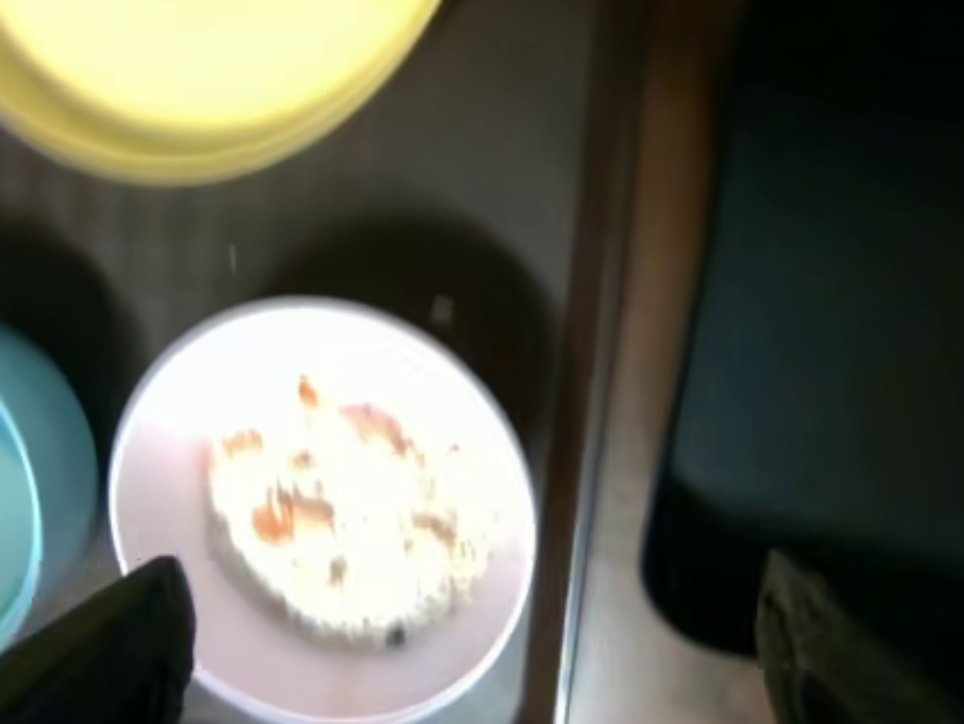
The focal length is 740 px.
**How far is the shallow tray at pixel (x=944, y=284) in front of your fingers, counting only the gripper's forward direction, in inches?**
5.0 in.

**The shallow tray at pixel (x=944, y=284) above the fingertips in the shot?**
Yes.

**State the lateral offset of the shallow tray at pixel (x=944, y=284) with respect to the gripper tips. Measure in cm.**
Right by 13.7 cm.

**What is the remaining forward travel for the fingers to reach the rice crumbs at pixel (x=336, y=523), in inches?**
4.6 in.

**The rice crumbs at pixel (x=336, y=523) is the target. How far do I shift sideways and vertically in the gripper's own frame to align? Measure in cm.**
Left by 4.0 cm, then down by 7.5 cm.

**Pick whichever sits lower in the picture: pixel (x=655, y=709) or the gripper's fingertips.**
Pixel (x=655, y=709).

